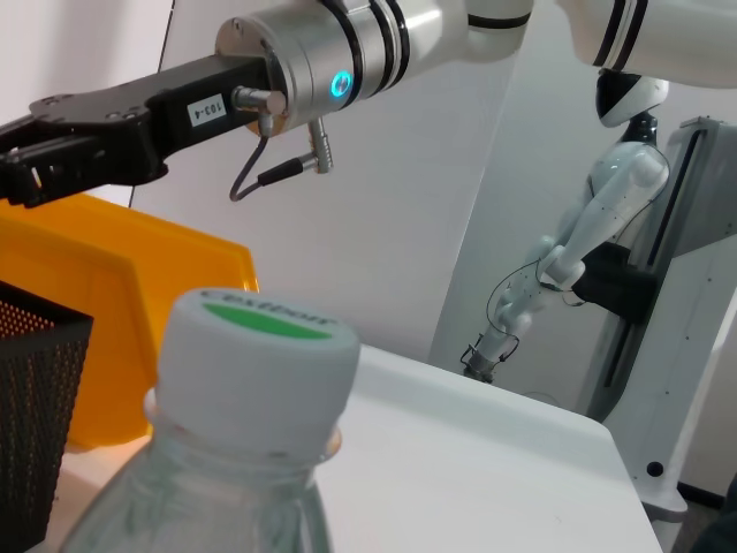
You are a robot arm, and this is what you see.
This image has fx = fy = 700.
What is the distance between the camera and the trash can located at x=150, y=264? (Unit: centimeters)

around 51.8 centimeters

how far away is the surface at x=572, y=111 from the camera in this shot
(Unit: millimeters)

around 2449 millimeters

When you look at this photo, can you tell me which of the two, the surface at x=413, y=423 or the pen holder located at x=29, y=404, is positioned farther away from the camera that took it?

the surface at x=413, y=423

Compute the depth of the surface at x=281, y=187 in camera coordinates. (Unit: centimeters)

around 83.2 centimeters

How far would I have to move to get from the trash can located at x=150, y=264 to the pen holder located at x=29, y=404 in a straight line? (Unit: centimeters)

around 24.3 centimeters

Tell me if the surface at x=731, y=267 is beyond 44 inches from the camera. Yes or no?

yes

